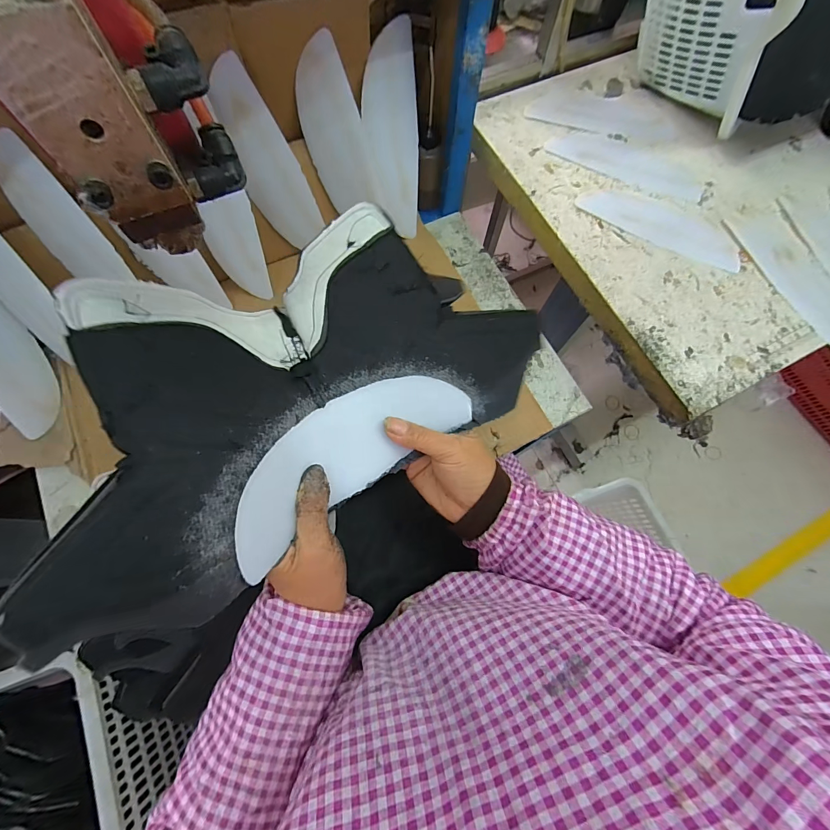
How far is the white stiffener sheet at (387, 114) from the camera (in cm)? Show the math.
Endpoints: (399, 16), (409, 239)
Real span ≈ 28.5 cm
Apparent span = √((409 − 399)² + (239 − 16)²) = 223 px
Focal length ≈ 360 px
Distance = focal length × real span / apparent span = 360 × 28.5 / 223 = 46.0 cm
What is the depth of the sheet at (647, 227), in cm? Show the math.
Endpoints: (577, 198), (741, 262)
Real span ≈ 23.9 cm
Apparent span = √((741 − 577)² + (262 − 198)²) = 176 px
Distance = focal length × real span / apparent span = 360 × 23.9 / 176 = 48.9 cm
